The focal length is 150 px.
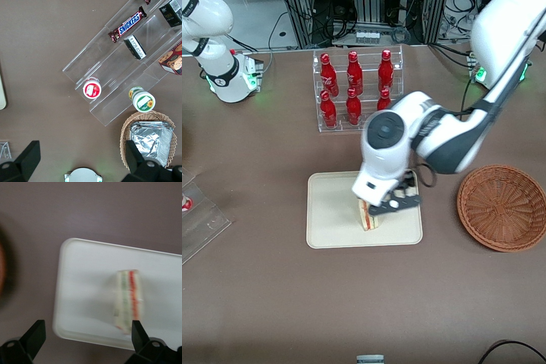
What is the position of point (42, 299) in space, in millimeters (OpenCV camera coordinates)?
(-127, 69, 395)

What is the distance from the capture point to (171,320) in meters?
0.363

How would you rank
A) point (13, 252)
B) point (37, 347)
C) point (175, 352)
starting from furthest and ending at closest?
point (13, 252), point (37, 347), point (175, 352)

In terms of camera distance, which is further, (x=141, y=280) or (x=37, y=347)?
(x=141, y=280)

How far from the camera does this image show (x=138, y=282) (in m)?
0.358

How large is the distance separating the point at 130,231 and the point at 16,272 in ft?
0.989

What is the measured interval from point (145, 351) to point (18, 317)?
0.403 metres

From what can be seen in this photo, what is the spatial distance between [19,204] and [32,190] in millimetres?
44

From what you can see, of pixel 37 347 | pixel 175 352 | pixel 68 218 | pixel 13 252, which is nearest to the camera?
pixel 175 352

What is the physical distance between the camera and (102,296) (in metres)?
0.375

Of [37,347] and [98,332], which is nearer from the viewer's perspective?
[37,347]

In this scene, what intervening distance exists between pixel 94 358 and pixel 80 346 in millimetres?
51

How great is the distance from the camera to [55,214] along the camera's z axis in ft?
1.167

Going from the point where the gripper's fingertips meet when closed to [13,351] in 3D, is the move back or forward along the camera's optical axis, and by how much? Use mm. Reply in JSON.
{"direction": "back", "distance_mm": 65}

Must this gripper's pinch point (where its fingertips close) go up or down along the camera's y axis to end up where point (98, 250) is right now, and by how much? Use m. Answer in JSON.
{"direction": "up", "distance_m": 0.108}

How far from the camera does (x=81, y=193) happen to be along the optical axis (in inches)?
13.43

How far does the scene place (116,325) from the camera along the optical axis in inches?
15.13

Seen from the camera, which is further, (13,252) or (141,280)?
(13,252)

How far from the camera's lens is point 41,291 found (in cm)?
39.2

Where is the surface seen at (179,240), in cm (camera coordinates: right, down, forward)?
(20.7, -7.6, 33.1)

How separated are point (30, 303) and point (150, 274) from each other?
0.320m

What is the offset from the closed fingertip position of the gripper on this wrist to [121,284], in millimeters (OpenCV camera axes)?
(77, -26, 201)

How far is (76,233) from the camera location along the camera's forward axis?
0.357 metres

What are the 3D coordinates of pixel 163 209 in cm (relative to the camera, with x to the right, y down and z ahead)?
(16.6, -14.5, 32.4)

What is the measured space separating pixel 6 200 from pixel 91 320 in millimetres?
362

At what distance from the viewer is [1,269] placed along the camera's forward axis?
329 mm

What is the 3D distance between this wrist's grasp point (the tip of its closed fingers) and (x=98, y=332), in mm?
253
